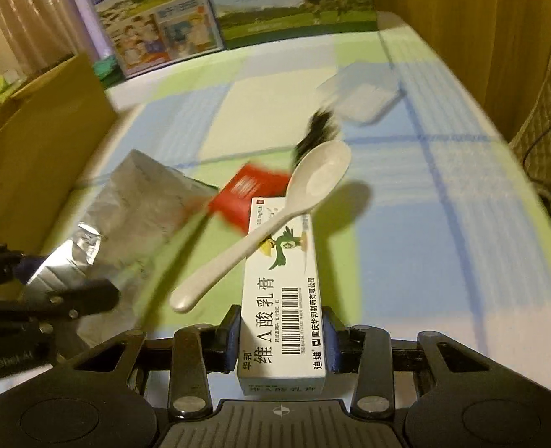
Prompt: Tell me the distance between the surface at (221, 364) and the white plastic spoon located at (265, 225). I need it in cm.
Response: They're about 8 cm apart.

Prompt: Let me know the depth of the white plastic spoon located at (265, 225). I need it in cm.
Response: Around 15 cm.

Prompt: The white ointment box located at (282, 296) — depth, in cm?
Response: That's 13 cm.

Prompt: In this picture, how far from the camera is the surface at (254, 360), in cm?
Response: 11 cm from the camera.

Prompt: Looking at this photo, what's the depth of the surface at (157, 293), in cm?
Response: 22 cm from the camera.

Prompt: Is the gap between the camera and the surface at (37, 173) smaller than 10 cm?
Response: nope

